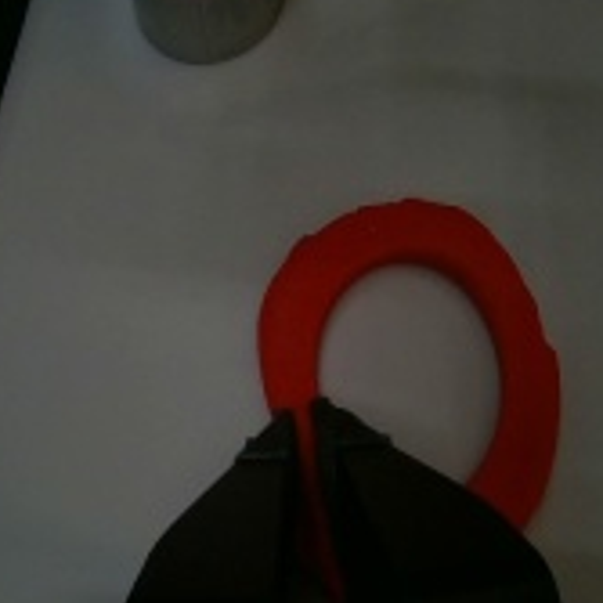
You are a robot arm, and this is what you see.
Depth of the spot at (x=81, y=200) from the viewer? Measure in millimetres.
171mm
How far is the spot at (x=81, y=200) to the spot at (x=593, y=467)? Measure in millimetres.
154mm
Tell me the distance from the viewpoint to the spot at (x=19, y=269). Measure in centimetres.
16.4cm
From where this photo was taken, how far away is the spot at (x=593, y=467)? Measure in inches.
5.6in
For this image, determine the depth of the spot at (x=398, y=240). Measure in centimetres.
15.9cm
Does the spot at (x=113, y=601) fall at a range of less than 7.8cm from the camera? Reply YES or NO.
NO
